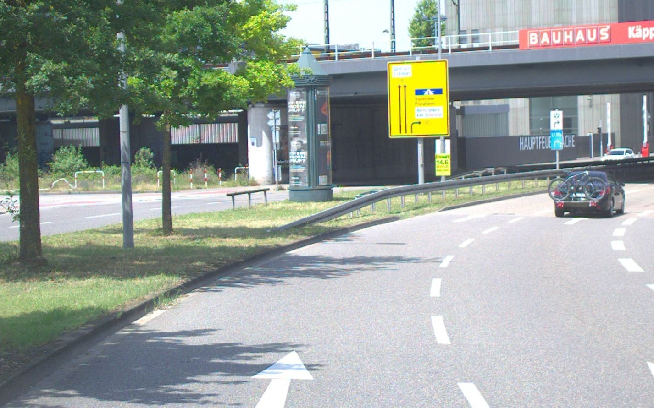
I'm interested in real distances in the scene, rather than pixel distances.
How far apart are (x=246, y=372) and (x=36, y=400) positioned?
90.4 inches

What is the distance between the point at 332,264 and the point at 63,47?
7618mm

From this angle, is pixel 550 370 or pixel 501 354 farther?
pixel 501 354

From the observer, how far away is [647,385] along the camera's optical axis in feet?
41.5

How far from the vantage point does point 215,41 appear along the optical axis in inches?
1295

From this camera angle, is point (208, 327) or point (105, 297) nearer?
point (208, 327)

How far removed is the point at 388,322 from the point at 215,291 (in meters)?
4.22

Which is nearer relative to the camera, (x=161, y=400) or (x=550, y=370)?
(x=161, y=400)

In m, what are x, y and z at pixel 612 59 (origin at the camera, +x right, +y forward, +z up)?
(14.37, 79.36, 7.21)

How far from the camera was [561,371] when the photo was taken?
532 inches

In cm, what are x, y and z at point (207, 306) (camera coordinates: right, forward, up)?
(-144, 1890, -123)

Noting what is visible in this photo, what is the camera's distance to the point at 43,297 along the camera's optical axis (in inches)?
732

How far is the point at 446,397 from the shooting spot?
38.2ft

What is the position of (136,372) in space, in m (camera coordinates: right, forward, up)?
(-1.55, 12.78, -1.37)

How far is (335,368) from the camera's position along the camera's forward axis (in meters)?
13.4

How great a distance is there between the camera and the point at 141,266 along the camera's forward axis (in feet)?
78.4

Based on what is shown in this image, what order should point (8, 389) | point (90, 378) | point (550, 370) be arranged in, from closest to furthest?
point (8, 389) → point (90, 378) → point (550, 370)

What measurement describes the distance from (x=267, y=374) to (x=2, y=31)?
8.24 meters

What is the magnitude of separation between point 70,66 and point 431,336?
21.9ft

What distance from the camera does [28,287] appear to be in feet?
66.4

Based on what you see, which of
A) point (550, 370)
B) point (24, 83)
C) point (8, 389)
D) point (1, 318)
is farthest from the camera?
point (24, 83)

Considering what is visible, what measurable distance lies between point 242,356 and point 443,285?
9322mm

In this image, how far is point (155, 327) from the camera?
644 inches
